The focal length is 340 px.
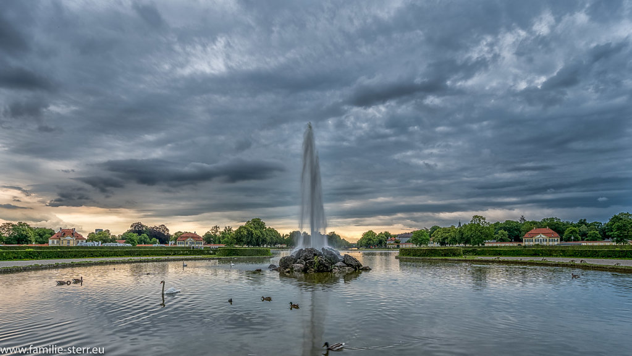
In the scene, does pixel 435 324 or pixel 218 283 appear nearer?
pixel 435 324

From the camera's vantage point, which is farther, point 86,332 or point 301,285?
point 301,285

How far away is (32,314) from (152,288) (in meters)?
11.0

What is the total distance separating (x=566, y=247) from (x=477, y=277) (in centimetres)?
4817

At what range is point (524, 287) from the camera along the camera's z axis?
100 feet

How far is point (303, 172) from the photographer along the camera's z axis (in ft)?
182

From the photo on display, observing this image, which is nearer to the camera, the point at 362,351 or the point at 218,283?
the point at 362,351

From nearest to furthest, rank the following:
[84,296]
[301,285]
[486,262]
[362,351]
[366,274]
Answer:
[362,351] → [84,296] → [301,285] → [366,274] → [486,262]

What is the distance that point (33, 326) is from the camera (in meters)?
17.3

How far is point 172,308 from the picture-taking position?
2220 cm

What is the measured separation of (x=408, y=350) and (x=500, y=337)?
521cm

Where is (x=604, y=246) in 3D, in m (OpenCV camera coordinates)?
(63.01, 15.04, 74.38)

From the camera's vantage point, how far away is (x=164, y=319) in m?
19.3

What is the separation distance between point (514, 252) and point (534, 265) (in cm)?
2028

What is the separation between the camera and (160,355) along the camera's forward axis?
13.8m

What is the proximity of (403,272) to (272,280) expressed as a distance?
19.2 m

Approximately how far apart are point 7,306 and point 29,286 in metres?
9.97

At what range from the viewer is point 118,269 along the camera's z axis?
46.9 metres

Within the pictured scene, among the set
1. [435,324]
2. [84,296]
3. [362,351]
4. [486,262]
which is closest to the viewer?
[362,351]

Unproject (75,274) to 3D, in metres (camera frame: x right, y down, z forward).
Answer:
(-28.81, 11.49, 40.72)

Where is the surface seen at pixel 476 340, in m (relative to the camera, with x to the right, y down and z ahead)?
(7.41, 7.54, 15.77)

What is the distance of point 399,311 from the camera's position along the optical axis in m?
21.6

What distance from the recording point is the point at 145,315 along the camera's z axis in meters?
20.2
